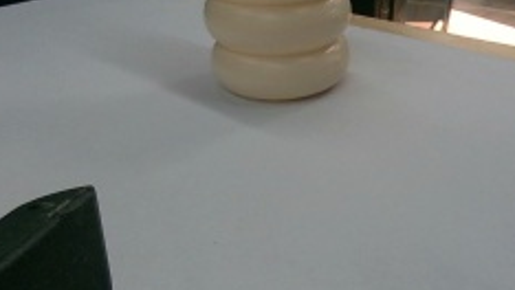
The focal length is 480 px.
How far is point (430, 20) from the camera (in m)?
2.088
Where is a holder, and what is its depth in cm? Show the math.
Position in the image: (280, 23)
Opposite edges: (205, 24), (348, 24)
Size in the image = 348 - 205 = 143 px
Physical size: about 9.7 cm
Depth = focal length * physical size / size in the image = 480 * 9.7 / 143 = 32.6 cm
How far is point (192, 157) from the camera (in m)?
0.279
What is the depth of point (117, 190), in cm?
25.5
